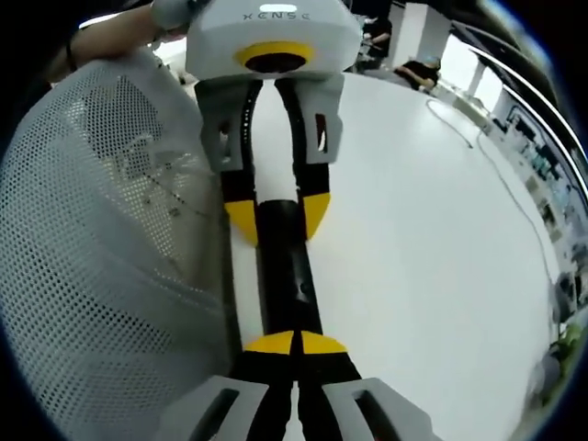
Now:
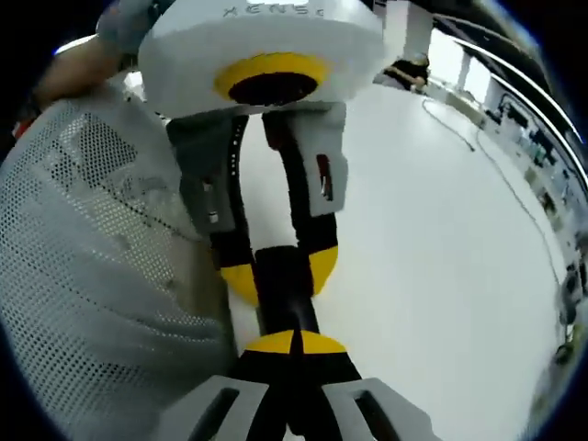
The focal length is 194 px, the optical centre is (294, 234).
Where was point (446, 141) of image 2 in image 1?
[446, 138]
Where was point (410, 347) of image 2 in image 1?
[399, 308]
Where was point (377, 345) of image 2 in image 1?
[366, 300]
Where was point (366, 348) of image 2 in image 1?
[356, 301]
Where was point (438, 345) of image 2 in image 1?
[427, 312]
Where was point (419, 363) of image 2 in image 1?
[408, 326]
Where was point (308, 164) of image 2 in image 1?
[307, 121]
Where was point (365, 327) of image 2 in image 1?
[355, 280]
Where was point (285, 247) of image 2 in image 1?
[284, 201]
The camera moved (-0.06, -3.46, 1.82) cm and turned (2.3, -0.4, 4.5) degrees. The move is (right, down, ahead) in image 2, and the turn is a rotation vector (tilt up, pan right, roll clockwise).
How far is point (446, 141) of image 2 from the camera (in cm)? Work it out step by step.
Match in image 1: (446, 138)
Lens distortion: too large to triangulate
Depth by eye ≈ 32.7 cm
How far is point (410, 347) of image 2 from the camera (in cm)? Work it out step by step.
Match in image 1: (399, 308)
Lens distortion: too large to triangulate
Depth by eye ≈ 12.7 cm
